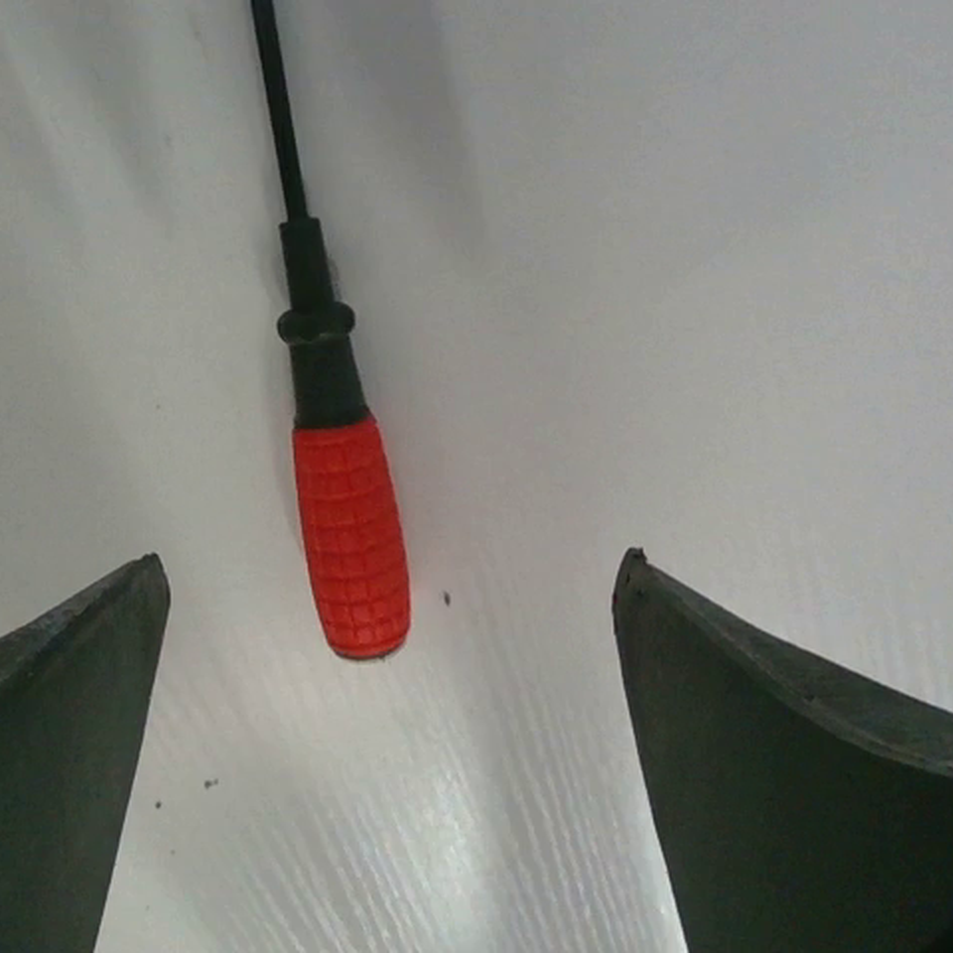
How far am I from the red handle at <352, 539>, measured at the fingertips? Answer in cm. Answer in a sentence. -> The gap between the jaw tips and the red handle at <352, 539> is about 3.4 cm.
